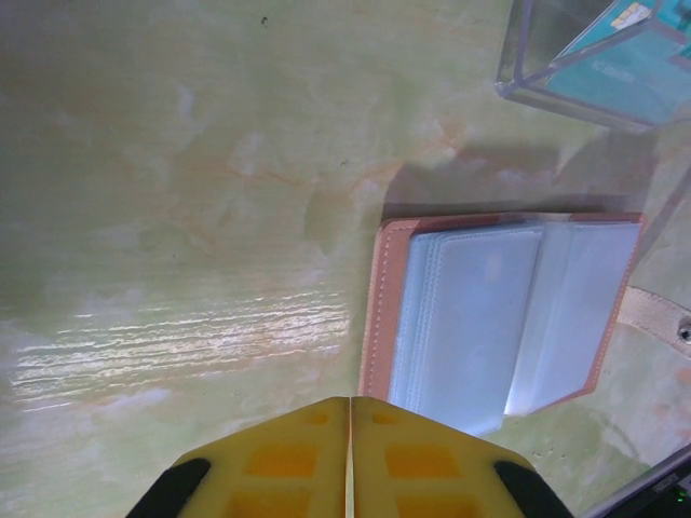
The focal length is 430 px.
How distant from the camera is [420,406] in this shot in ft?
0.55

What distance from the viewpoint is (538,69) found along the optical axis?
0.513ft

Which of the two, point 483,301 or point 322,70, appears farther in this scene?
point 483,301

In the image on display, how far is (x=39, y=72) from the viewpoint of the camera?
88mm

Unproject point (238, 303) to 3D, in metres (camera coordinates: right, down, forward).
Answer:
(-0.032, 0.013, 0.127)

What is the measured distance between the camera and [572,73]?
5.87 inches

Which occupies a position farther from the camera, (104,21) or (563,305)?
(563,305)

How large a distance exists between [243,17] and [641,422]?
395 millimetres

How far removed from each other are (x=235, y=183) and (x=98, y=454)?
86 mm

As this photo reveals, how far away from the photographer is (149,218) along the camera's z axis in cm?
10.7

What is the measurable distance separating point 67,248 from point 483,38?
140 mm

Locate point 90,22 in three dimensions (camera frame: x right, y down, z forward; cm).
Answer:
(-5.4, -5.0, 8.9)

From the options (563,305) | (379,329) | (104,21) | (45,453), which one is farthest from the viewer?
(563,305)

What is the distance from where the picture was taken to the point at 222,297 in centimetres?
12.4

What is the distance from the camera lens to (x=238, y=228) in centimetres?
12.0

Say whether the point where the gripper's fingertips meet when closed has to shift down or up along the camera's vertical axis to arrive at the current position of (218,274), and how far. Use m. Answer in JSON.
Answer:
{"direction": "up", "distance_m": 0.025}

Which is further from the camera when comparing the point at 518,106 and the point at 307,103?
the point at 518,106

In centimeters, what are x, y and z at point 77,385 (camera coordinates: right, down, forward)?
(-7.1, 3.4, 11.1)

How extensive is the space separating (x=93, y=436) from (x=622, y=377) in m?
0.31

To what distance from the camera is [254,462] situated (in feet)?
0.22

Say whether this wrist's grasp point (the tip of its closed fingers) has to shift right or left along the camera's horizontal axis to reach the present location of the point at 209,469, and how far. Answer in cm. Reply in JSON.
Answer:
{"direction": "left", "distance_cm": 2.1}

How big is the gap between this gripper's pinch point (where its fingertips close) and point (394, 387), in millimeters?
70

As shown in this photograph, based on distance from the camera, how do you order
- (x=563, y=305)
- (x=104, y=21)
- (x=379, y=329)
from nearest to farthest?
(x=104, y=21) → (x=379, y=329) → (x=563, y=305)

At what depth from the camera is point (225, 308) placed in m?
0.12

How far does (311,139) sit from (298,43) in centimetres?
2.5

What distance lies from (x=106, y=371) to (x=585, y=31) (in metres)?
0.18

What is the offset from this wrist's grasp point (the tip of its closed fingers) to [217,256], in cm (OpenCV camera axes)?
(-3.7, -3.0, 2.4)
